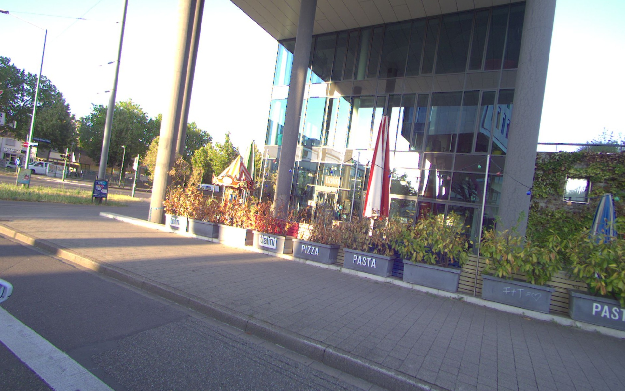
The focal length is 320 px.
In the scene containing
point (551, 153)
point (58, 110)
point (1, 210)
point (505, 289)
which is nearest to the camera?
point (505, 289)

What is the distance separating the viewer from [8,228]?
7.38 metres

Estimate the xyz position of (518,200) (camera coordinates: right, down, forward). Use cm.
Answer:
(463, -8, 726)

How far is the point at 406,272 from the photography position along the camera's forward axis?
20.5 ft

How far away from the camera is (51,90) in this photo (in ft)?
179

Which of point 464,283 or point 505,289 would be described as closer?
point 505,289

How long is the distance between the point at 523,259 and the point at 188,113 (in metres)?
13.0

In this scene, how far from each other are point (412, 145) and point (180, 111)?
1002cm

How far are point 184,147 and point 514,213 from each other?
12.3 metres

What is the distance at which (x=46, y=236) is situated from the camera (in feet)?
22.7

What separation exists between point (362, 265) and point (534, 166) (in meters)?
4.55

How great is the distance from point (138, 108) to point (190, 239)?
75.1m

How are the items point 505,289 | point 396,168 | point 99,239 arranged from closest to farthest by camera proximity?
point 505,289
point 99,239
point 396,168

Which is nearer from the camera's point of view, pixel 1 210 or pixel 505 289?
pixel 505 289

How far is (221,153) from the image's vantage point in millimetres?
31064

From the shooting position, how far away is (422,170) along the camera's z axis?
1479cm

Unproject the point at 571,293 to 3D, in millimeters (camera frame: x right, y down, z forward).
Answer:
(4166, 1386, 5204)

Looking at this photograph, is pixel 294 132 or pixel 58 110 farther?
pixel 58 110

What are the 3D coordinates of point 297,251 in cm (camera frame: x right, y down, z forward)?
(-38, 105, 750)

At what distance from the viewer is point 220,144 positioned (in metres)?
31.9

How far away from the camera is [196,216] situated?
30.9ft

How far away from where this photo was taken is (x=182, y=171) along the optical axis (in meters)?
12.0

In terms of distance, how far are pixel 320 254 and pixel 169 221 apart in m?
5.36
